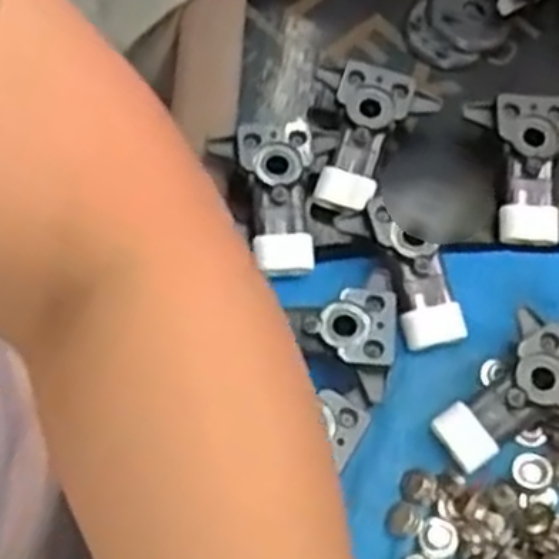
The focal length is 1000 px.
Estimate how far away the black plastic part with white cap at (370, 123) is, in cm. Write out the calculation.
Endpoints: (356, 60), (356, 212)
True size: about 6.8 cm
Size in pixels = 212 - 60 = 152 px
Depth = focal length * true size / size in pixels = 1000 * 6.8 / 152 = 44.7 cm
